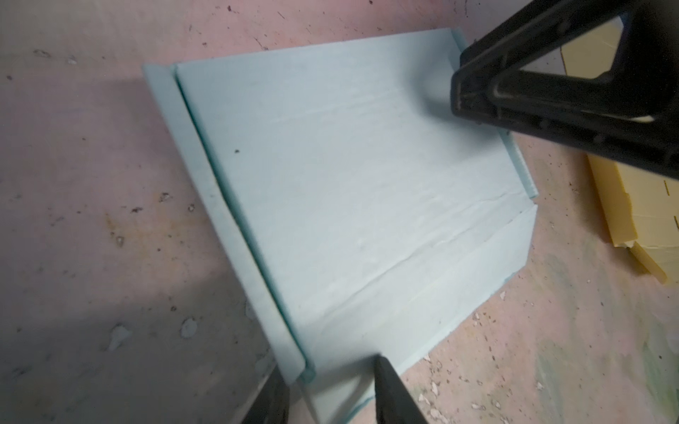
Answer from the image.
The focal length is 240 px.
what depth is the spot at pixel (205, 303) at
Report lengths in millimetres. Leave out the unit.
102
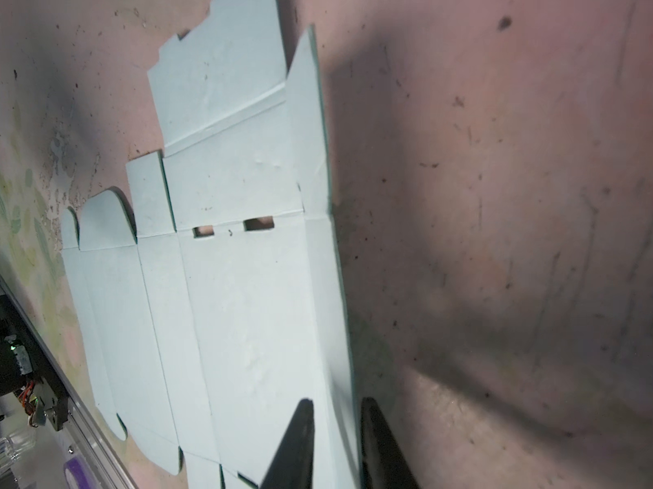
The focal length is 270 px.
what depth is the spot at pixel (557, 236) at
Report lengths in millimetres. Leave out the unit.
79
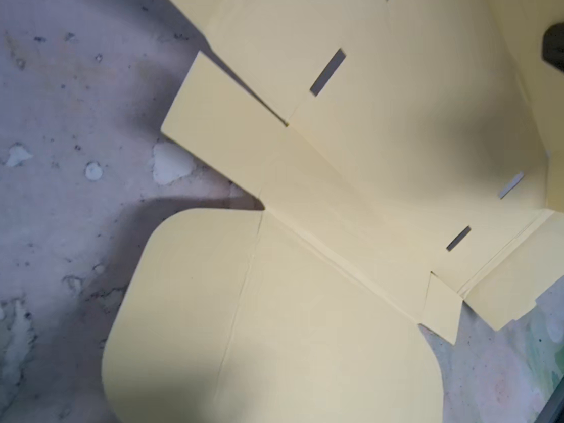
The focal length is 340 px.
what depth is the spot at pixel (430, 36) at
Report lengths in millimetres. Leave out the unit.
169
